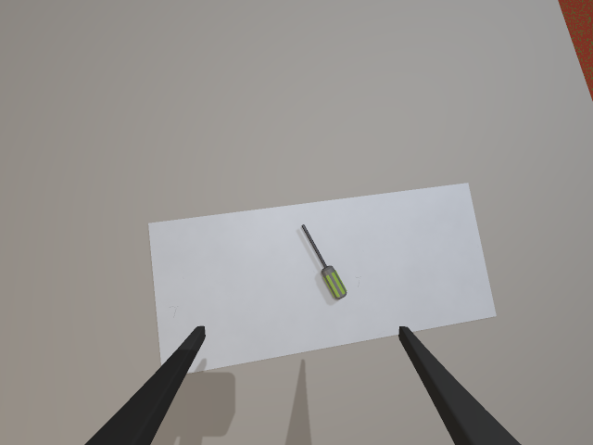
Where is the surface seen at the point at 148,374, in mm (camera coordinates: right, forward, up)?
(-212, 414, -217)

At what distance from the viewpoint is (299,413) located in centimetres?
42.8

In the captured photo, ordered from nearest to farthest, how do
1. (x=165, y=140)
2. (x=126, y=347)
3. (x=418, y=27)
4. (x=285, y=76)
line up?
(x=126, y=347)
(x=165, y=140)
(x=285, y=76)
(x=418, y=27)

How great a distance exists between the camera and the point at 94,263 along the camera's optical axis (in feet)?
1.394

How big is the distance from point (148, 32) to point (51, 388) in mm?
555

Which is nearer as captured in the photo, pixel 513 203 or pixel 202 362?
pixel 202 362

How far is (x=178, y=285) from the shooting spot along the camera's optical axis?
0.431m

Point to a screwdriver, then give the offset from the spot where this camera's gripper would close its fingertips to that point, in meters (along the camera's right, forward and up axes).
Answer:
(329, 273), offset (0.047, 0.294, -0.024)

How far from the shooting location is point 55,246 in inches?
16.64

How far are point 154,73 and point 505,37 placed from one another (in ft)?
2.085

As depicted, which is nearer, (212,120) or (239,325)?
(239,325)

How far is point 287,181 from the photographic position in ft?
1.537

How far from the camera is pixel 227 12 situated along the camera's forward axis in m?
0.493

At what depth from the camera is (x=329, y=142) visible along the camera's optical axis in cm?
48.4

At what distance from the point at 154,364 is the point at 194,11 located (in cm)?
56.6

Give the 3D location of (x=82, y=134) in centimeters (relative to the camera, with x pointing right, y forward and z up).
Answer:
(-32.9, 44.5, 13.5)

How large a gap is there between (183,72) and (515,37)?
0.610 metres

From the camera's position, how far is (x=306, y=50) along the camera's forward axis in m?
0.499
